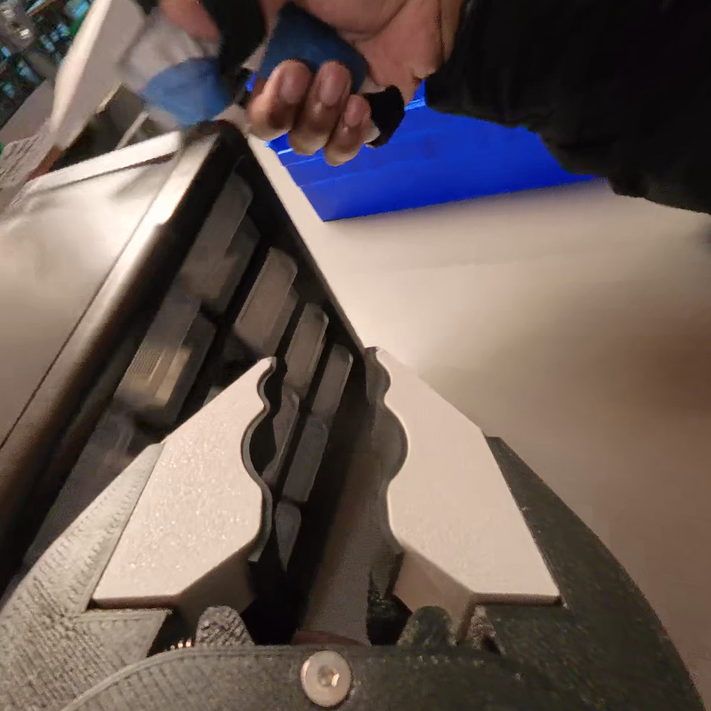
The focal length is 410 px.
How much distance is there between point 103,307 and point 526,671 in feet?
0.50

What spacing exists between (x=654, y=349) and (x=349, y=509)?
9.05 inches

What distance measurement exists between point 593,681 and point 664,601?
22.1cm

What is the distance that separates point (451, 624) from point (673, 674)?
0.03 meters

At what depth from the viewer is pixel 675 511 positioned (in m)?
0.23

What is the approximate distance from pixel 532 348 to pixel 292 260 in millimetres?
189

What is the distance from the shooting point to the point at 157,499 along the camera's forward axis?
0.07 metres

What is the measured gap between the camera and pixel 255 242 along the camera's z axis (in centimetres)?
21.9

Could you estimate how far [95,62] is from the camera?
0.17 metres

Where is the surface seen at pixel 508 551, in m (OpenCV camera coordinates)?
(0.026, 0.034, 0.068)

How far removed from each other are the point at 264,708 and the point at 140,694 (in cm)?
1.5

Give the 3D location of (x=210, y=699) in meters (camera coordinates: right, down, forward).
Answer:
(-0.017, 0.041, 0.043)

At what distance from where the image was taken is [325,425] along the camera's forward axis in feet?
0.92

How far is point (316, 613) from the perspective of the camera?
0.26 metres

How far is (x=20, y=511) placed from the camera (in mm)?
108

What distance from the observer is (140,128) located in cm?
23.2

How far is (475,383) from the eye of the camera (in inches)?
12.35

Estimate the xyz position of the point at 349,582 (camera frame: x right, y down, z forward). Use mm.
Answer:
(-5, 154, 261)
